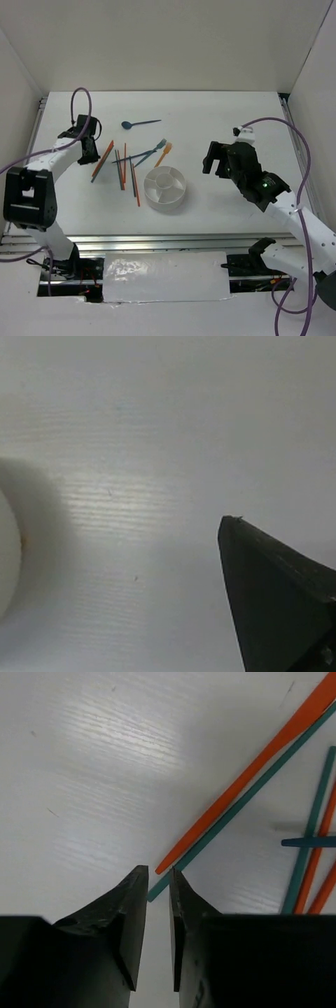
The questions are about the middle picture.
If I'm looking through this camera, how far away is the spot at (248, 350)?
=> 333 mm.
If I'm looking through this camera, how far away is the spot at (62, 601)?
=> 343 mm.
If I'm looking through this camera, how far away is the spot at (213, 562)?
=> 331 mm.
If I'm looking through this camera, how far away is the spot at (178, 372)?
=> 339 mm.
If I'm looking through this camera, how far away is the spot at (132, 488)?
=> 340 mm.
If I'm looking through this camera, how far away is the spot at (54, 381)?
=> 351 mm.
